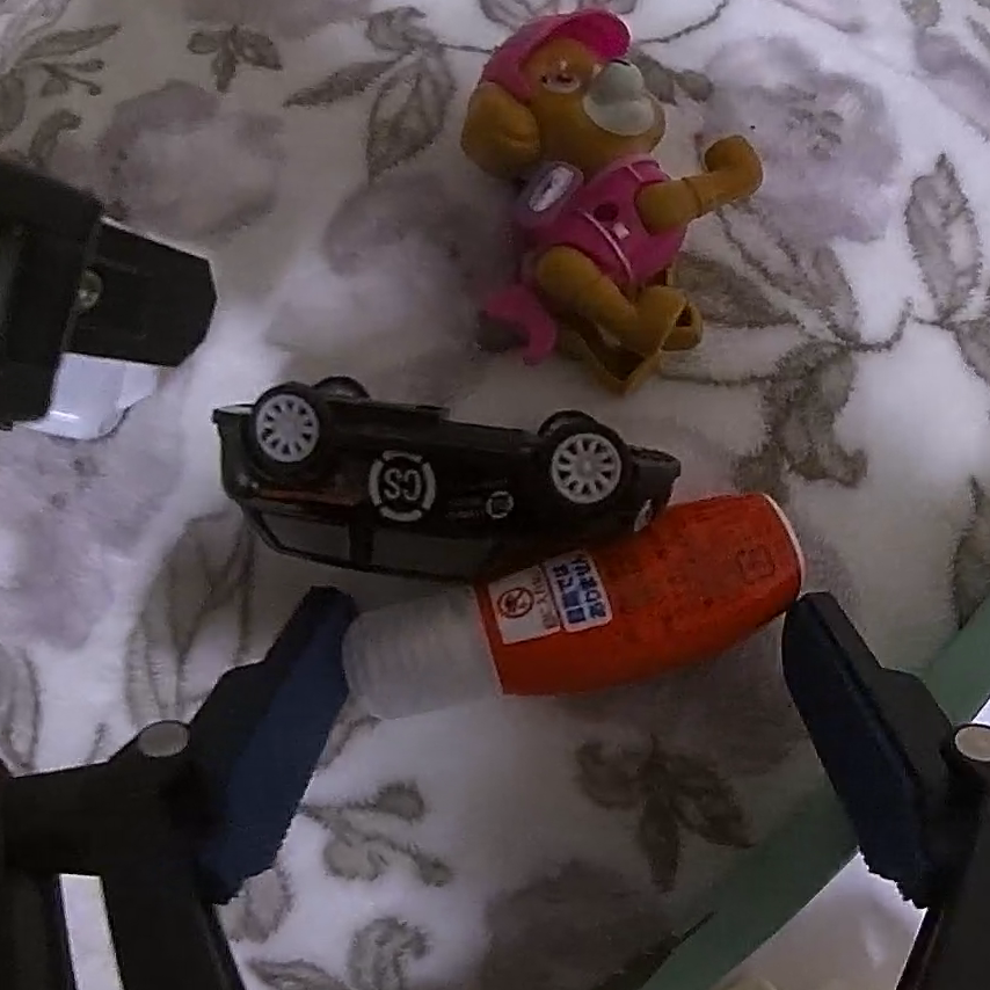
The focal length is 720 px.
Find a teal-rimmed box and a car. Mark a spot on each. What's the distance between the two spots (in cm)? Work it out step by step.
Teal-rimmed box: pixel (772, 885), depth ≈ 9.2 cm
Car: pixel (341, 477), depth ≈ 10.0 cm
Offset across the image ≈ 9.3 cm
Depth offset = 10.0 − 9.2 = 0.8 cm
Distance = √(offset across the image² + depth offset²) = √(9.3² + 0.8²) = 9.3 cm
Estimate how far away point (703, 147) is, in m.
0.169
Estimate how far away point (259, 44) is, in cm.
17.1
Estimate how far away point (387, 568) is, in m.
0.112
